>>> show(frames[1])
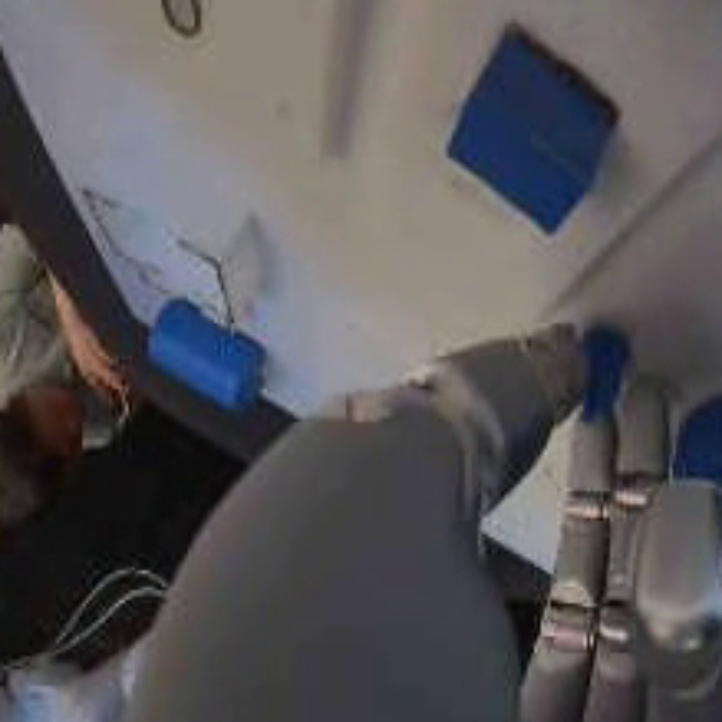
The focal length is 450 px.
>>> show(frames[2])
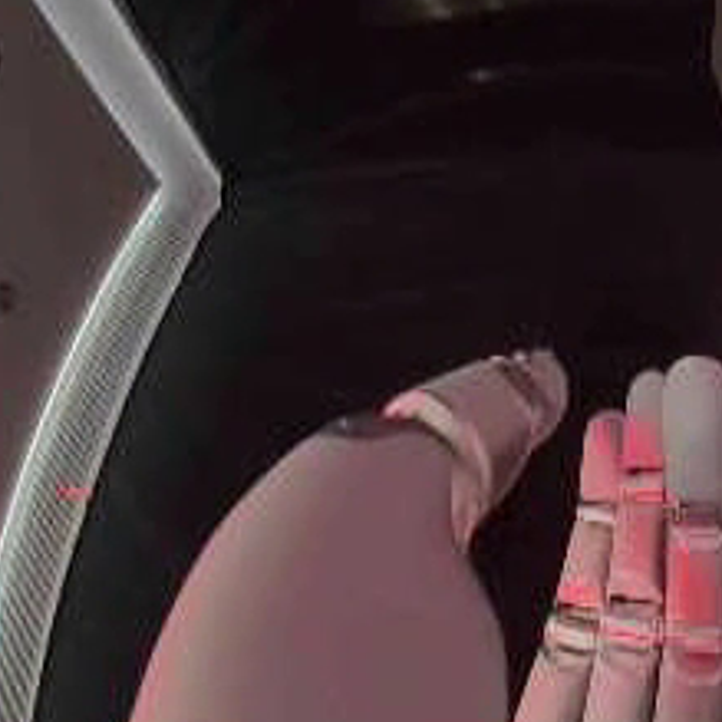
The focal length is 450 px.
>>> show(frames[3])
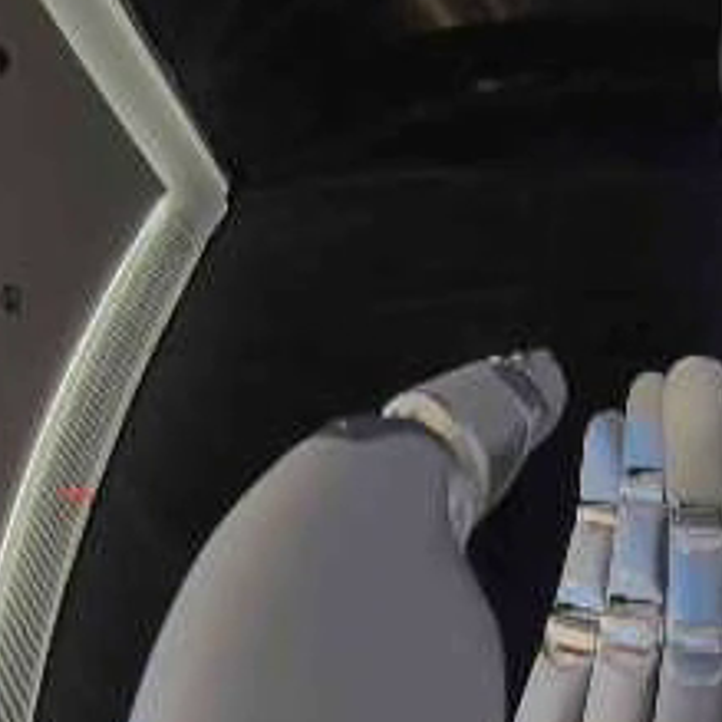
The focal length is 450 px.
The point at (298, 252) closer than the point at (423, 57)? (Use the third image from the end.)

no

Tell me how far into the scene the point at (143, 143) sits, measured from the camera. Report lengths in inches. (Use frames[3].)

68.9 in

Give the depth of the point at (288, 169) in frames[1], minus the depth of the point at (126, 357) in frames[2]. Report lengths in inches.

-57.0 in

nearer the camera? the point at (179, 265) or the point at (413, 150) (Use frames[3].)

the point at (413, 150)

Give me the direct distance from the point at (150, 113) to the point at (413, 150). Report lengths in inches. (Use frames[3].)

43.7 in

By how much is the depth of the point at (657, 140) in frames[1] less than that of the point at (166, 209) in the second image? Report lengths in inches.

67.5 in

